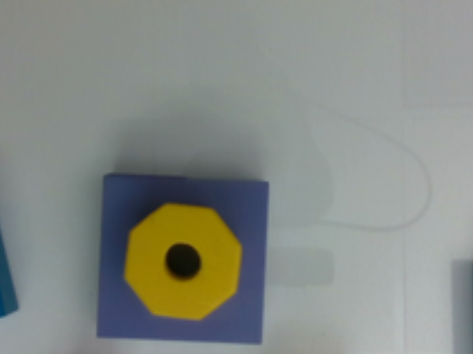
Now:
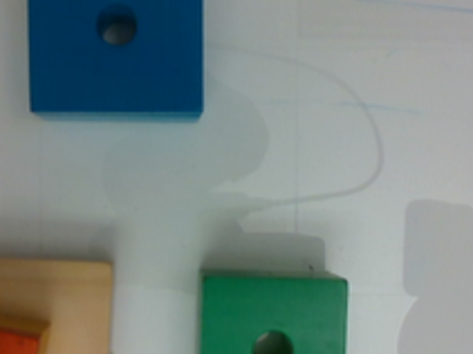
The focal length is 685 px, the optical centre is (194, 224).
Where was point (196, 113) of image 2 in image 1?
out of view
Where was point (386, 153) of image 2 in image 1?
out of view
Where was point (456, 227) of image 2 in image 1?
out of view
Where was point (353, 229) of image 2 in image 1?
out of view
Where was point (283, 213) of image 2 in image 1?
out of view
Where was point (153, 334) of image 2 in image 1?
out of view
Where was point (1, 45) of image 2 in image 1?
[438, 337]
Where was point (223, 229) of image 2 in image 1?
out of view
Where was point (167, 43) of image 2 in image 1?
out of view
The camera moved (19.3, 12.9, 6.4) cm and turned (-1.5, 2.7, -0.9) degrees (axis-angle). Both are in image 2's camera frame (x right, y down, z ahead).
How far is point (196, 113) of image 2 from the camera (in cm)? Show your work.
Match in image 1: out of view, so can't triangulate
Estimated depth ~ 27.7 cm
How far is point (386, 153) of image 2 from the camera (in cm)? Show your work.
Match in image 1: out of view, so can't triangulate
Estimated depth ~ 31.0 cm
